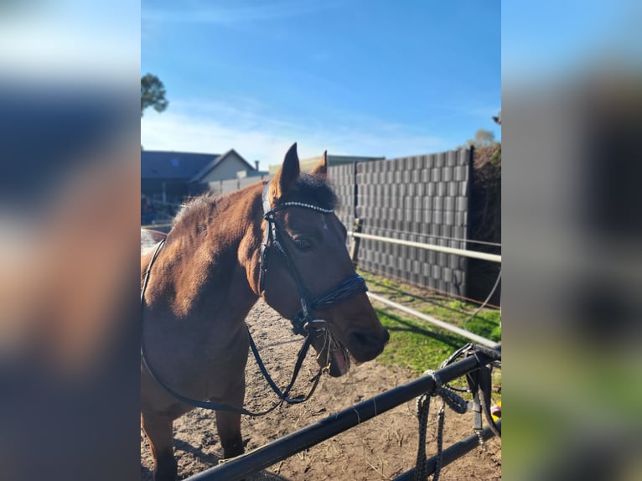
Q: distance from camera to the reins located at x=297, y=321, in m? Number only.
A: 1.4
